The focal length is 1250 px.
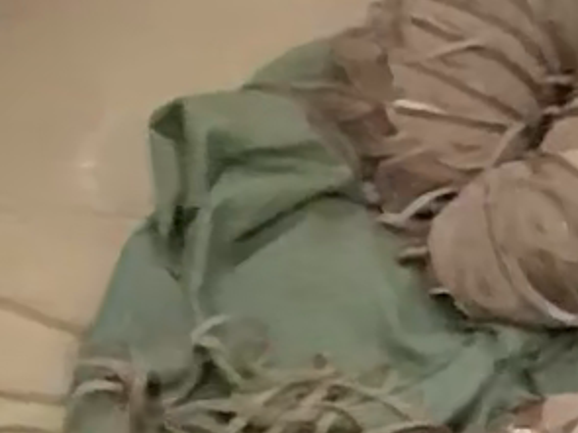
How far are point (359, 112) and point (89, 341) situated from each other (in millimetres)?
284

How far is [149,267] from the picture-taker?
3.348 feet

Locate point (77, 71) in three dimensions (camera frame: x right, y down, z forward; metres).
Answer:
(-0.208, -0.143, 1.280)

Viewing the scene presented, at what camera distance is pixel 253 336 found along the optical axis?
0.93m

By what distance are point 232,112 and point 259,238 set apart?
102mm

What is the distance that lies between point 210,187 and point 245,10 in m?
0.45

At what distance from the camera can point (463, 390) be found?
0.90 meters

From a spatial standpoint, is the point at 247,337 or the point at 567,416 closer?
the point at 567,416

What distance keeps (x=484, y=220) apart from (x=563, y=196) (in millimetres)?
65

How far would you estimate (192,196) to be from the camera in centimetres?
96.1

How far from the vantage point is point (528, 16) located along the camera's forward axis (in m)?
1.06

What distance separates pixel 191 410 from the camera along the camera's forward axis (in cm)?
90.0

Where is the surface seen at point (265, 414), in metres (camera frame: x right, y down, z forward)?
(-0.016, 0.139, 0.876)

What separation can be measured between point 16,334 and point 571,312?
0.44 meters

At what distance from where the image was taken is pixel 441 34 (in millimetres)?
1038

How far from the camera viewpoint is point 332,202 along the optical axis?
3.258 feet

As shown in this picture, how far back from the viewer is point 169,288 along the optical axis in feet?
3.31

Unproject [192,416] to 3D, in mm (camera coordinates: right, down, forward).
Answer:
(-68, 143, 898)

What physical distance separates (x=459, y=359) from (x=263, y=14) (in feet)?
1.88
